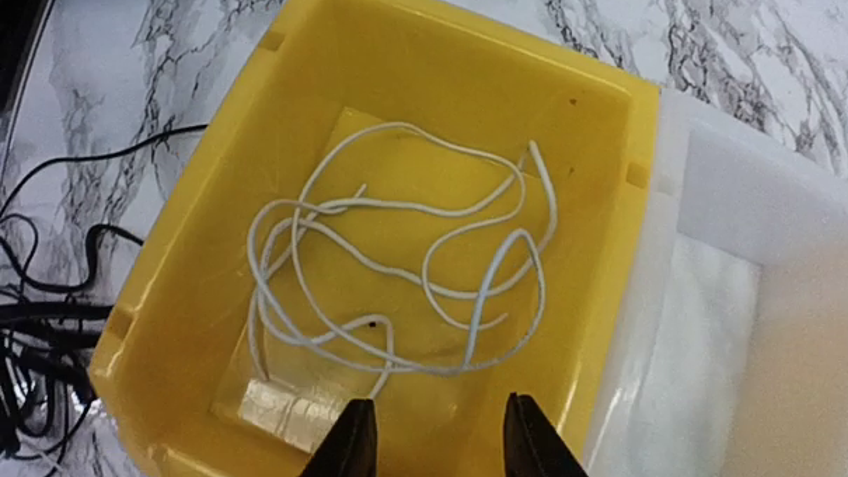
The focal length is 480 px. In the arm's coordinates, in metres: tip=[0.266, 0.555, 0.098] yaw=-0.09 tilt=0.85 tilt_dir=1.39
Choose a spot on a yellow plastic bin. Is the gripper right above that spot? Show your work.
Yellow plastic bin: pixel (359, 52)
Spot straight below the gripper: (419, 396)
Gap right in the image ≈ -0.025 m
Gap up in the image ≈ 0.116 m
Image right, in the arm's axes = (cos(yaw), sin(yaw)) = (cos(-0.09), sin(-0.09)) = (0.996, -0.090)
Image up, in the arm's axes = (-sin(yaw), cos(yaw)) = (0.090, 0.996)
Move = gap right * image right + gap up * image up = -0.025 * (0.996, -0.090) + 0.116 * (0.090, 0.996) = (-0.014, 0.118) m
New position = tip + move = (0.266, 0.555) + (-0.014, 0.118) = (0.252, 0.673) m
Distance to move = sqrt((-0.014)^2 + 0.118^2) = 0.119 m
Lined up (within 0.02 m)? 0.119 >= 0.02, so no
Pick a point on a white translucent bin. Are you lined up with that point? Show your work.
White translucent bin: pixel (739, 396)
Spot straight below the gripper: (419, 396)
Gap right in the image ≈ 0.148 m
Gap up in the image ≈ -0.017 m
Image right, in the arm's axes = (cos(yaw), sin(yaw)) = (cos(-0.09), sin(-0.09)) = (0.996, -0.090)
Image up, in the arm's axes = (-sin(yaw), cos(yaw)) = (0.090, 0.996)
Move = gap right * image right + gap up * image up = 0.148 * (0.996, -0.090) + (-0.017) * (0.090, 0.996) = (0.146, -0.030) m
New position = tip + move = (0.266, 0.555) + (0.146, -0.030) = (0.412, 0.525) m
Distance to move = sqrt(0.146^2 + (-0.030)^2) = 0.149 m
Lined up (within 0.02 m)? 0.149 >= 0.02, so no
